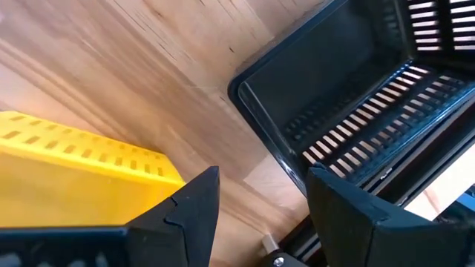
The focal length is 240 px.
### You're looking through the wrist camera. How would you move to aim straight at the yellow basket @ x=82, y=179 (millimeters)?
114 millimetres left, 26 millimetres down

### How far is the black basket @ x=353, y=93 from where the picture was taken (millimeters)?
about 195 millimetres

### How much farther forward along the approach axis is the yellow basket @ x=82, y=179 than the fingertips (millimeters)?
about 39 millimetres

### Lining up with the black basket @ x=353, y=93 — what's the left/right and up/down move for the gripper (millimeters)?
80 millimetres right, 18 millimetres up

